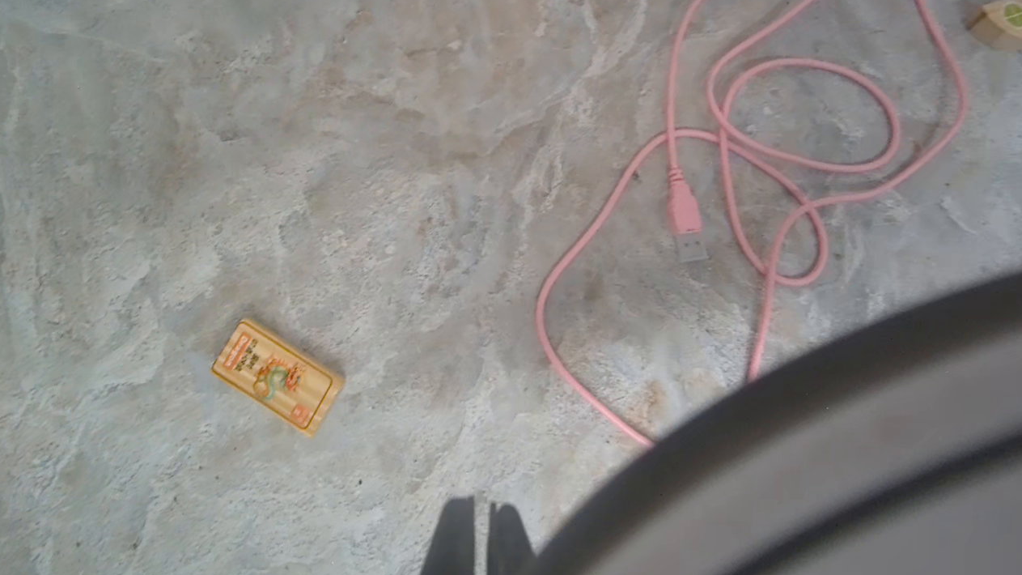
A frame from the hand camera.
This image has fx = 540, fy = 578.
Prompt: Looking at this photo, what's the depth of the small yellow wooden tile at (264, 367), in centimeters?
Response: 27.0 cm

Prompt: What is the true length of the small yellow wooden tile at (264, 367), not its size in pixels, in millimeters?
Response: 60 mm

